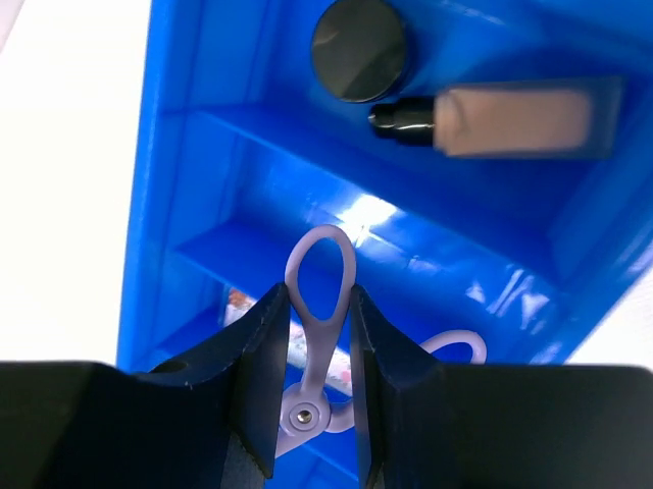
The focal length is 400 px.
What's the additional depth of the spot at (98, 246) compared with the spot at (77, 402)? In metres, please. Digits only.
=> 0.317
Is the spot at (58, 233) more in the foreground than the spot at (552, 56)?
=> No.
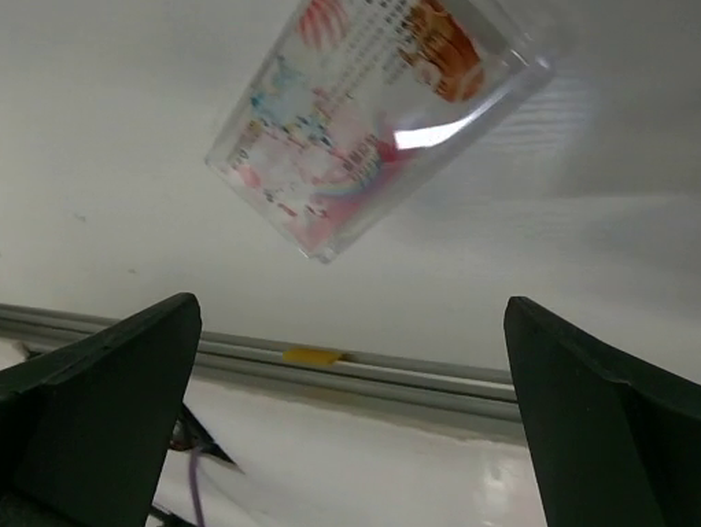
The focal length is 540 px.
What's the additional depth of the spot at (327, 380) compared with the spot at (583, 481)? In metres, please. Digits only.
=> 0.216
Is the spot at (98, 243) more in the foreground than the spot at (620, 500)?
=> No.
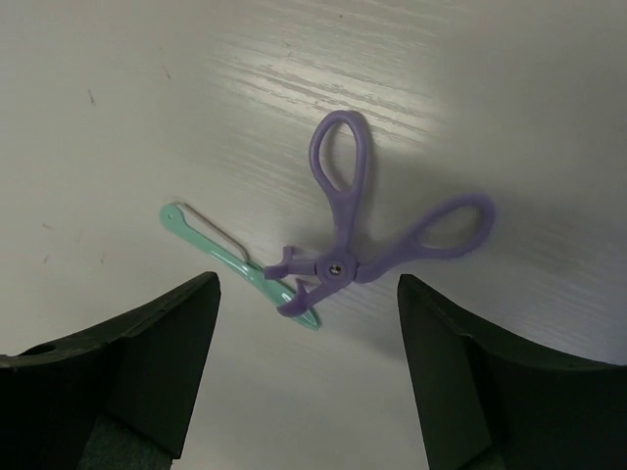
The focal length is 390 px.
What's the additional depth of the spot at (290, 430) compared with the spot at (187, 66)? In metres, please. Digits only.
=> 0.051
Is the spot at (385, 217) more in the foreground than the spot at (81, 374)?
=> No.
